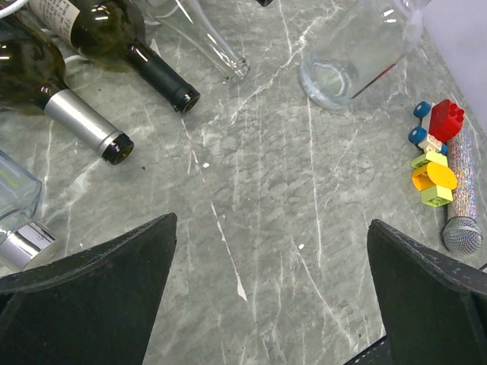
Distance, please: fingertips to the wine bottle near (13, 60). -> approx 258 mm
